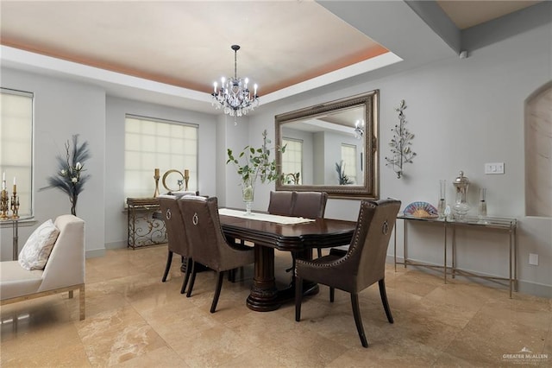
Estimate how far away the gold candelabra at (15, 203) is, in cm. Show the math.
Edges: (15, 184), (15, 218)
True span ≈ 37.1 cm
Apparent span = 218 − 184 = 34 px
Focal length ≈ 290 px
Distance = focal length × true span ÷ apparent span = 290 × 37.1 ÷ 34 = 316.4 cm
